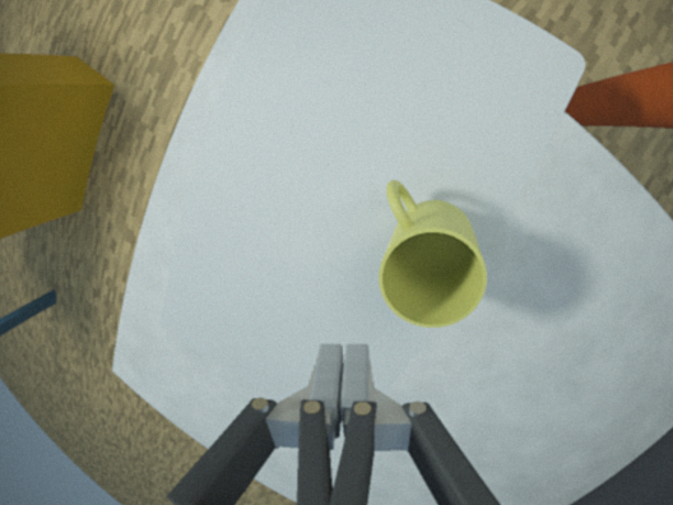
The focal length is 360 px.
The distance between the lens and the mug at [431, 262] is 36.5 centimeters.
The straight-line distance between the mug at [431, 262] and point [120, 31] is 148.6 centimeters.
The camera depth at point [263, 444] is 9.3 centimeters.
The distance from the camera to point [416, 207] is 32.7 centimeters.
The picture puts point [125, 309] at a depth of 53.5 centimeters.
